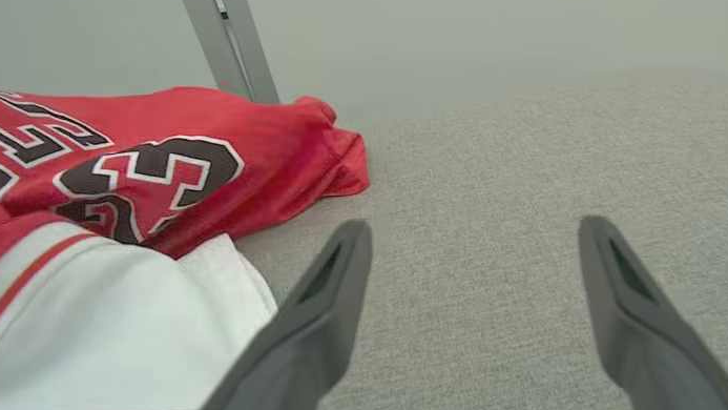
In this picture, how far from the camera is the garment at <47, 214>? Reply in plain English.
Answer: 247 mm.
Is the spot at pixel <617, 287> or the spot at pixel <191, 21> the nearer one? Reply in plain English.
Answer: Pretty sure it's the spot at pixel <617, 287>.
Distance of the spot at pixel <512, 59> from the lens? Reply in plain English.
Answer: The depth is 746 mm.
